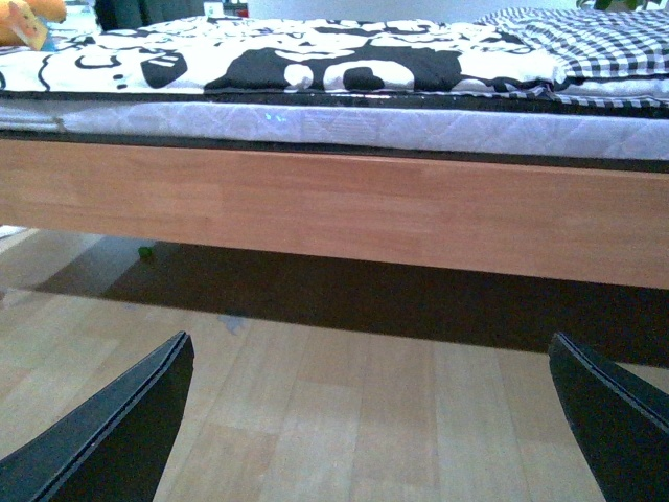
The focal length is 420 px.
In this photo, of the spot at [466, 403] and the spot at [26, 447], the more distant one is the spot at [466, 403].
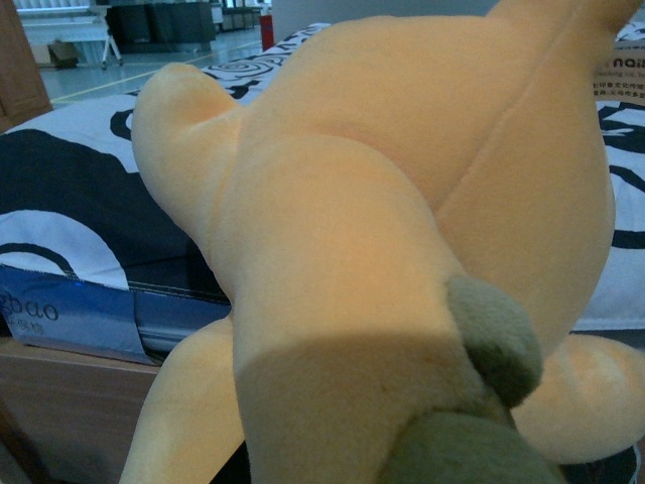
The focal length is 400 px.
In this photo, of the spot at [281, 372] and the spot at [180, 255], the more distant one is the spot at [180, 255].
